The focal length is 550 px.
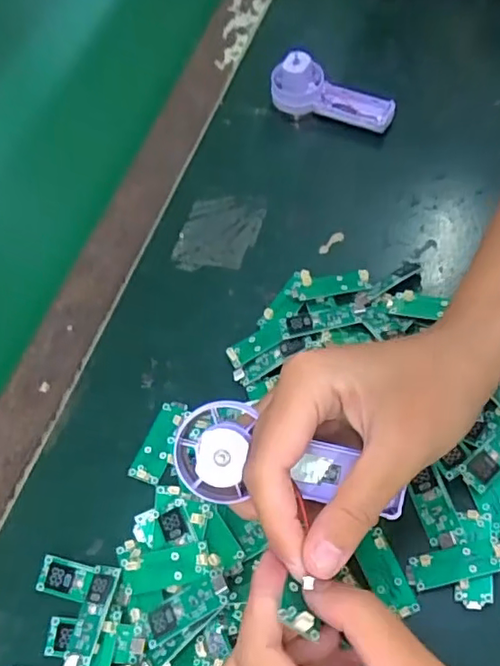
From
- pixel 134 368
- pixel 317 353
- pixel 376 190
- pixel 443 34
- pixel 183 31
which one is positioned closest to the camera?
pixel 317 353

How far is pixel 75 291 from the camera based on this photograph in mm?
402

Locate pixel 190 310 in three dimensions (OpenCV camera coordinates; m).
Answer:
(-0.035, -0.008, 0.381)

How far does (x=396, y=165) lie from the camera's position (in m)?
0.43

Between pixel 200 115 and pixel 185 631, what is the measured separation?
0.38 m

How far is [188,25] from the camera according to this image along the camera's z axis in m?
0.83

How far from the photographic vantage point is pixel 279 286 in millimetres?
383

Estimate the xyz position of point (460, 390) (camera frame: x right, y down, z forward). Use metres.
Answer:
(0.082, 0.023, 0.206)

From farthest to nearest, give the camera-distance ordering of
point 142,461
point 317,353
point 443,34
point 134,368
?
1. point 443,34
2. point 134,368
3. point 142,461
4. point 317,353

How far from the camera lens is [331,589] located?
7.29 inches

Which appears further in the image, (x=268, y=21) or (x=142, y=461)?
(x=268, y=21)

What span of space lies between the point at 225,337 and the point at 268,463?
0.592 ft

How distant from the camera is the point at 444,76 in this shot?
473 mm

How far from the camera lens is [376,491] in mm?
189

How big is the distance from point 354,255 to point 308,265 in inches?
1.24

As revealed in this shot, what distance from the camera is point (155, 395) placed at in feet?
1.14

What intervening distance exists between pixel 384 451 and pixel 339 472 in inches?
1.32

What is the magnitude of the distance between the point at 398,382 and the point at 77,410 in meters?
0.22

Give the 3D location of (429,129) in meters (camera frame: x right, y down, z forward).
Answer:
(0.138, -0.143, 0.447)

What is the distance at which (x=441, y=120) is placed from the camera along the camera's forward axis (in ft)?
1.48

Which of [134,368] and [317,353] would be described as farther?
[134,368]

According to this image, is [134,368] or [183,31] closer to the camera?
[134,368]

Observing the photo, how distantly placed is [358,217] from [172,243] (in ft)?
0.42
